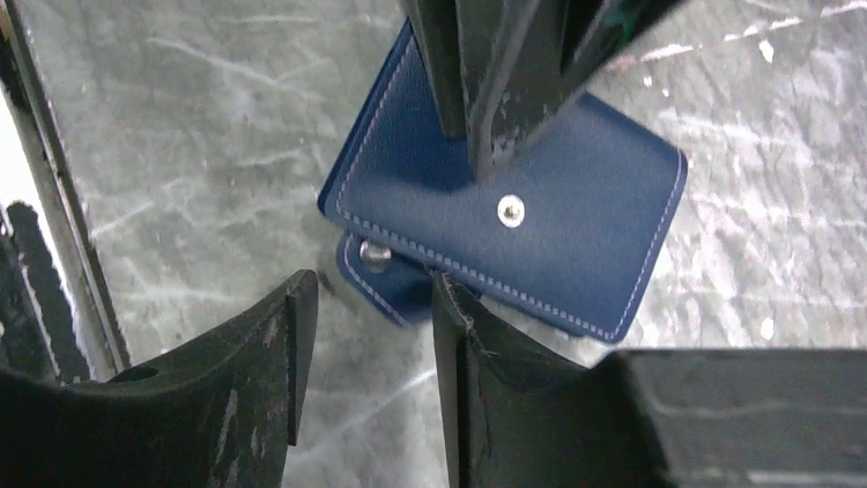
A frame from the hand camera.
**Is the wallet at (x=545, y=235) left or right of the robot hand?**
right

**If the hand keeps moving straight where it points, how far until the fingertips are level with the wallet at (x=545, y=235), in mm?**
16 millimeters

